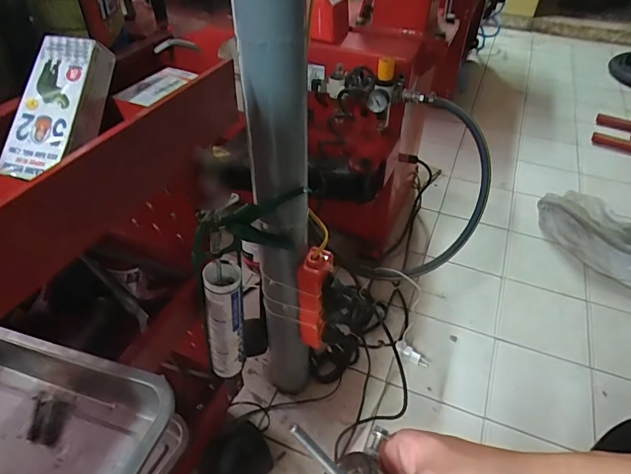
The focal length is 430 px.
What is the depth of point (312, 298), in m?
0.685
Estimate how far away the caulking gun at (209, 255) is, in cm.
61.1
